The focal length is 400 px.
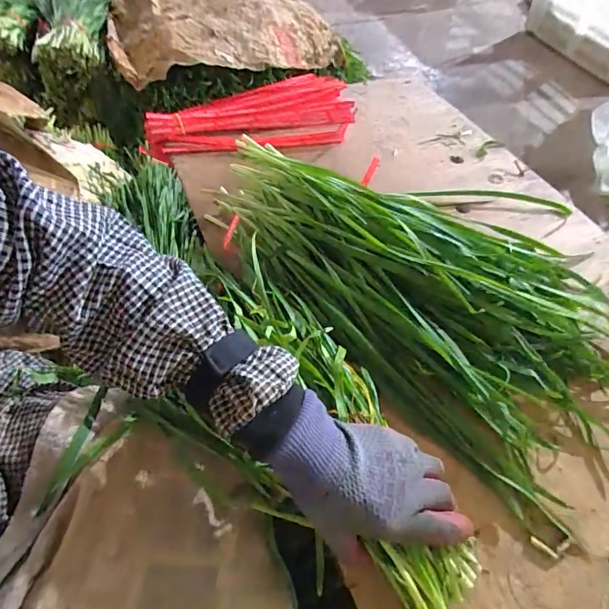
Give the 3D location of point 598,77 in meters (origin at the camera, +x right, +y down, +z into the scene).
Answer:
(1.215, -0.937, 1.663)

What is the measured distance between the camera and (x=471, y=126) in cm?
70.3

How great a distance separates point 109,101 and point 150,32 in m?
0.223

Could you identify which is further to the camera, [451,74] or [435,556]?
[451,74]

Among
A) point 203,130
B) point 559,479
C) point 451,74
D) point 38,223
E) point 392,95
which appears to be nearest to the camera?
point 38,223

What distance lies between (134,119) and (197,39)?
0.931 feet

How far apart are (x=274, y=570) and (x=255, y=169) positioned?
43.9cm

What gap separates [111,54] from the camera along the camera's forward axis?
1108 millimetres

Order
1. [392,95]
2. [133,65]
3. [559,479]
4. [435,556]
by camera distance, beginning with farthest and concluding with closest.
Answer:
[133,65] > [392,95] > [559,479] > [435,556]

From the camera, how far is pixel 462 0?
2244 mm

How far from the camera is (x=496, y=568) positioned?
0.338m

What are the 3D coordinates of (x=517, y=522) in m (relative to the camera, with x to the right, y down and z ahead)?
(0.187, 0.191, 0.356)

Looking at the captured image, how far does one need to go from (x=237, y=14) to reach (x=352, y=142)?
2.809 ft

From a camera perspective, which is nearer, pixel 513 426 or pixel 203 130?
pixel 513 426

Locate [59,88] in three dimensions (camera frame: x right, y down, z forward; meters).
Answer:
(-0.705, -0.620, 1.163)

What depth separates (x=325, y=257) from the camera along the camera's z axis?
0.455 meters

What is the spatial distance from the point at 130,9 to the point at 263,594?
4.735 ft

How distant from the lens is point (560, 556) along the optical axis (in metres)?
0.343

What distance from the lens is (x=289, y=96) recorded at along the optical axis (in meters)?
0.670

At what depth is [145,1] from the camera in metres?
1.184

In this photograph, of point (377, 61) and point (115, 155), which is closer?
point (115, 155)

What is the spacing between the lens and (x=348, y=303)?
435mm

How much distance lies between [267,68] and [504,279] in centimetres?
100.9
